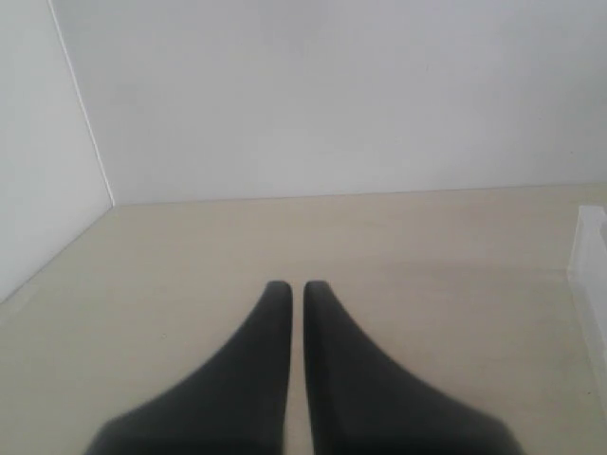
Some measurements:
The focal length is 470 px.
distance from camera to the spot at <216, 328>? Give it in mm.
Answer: ~433 millimetres
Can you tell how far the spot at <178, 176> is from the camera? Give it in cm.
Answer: ~67.6 centimetres
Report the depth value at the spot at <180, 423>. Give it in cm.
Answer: ~5.4 centimetres
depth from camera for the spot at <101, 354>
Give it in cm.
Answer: ~41.8 centimetres
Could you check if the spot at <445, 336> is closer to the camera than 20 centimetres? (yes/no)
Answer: no
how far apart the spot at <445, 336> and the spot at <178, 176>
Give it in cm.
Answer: ~43.7 centimetres
